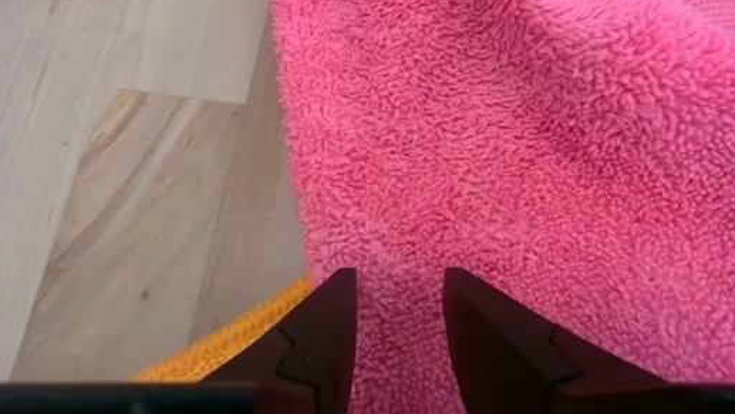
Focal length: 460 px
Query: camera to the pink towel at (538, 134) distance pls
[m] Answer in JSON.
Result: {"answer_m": 0.129}
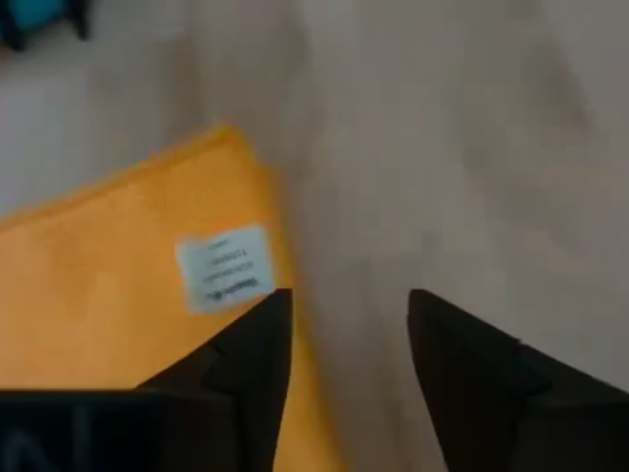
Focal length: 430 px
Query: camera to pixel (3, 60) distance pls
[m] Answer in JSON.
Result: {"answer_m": 0.178}
